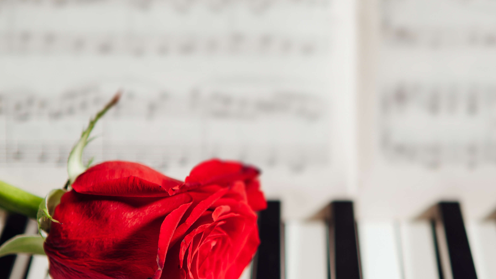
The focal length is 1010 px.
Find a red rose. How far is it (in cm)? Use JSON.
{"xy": [156, 242], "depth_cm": 32.4}
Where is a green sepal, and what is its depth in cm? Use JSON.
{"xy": [83, 142], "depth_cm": 34.5}
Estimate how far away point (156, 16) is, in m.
0.398
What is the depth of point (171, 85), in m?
0.405
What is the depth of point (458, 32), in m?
0.407
